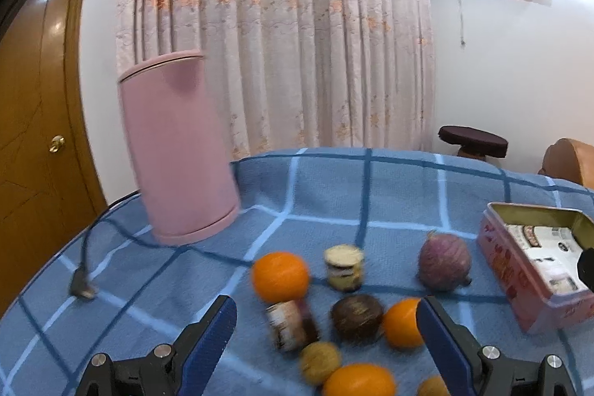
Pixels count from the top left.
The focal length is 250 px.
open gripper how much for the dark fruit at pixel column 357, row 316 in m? 0.04 meters.
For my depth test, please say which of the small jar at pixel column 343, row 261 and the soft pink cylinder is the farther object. The soft pink cylinder.
